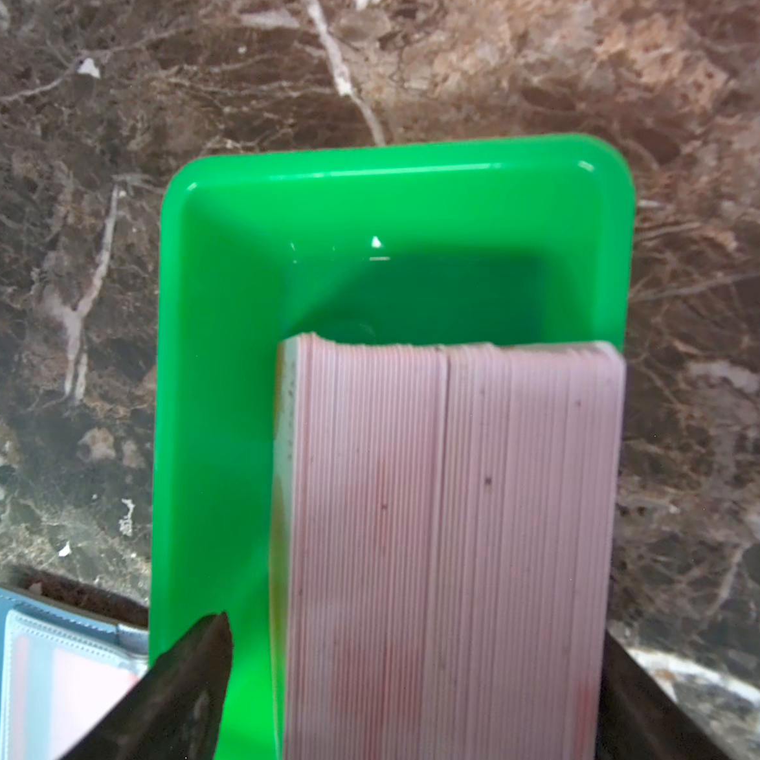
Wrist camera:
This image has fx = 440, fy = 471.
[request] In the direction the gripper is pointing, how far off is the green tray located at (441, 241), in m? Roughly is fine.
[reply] 0.05 m
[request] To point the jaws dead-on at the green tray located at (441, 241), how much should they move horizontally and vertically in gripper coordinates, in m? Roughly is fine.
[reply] right 0.01 m / up 0.07 m
